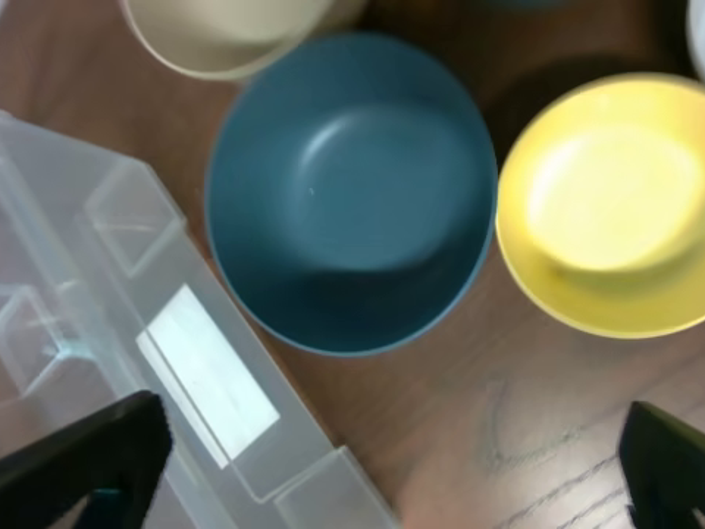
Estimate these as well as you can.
TCP lateral offset to the container at (80,313):
Left 14 centimetres.
distance from fingertips to the dark blue bowl at (351,185):
23 centimetres.
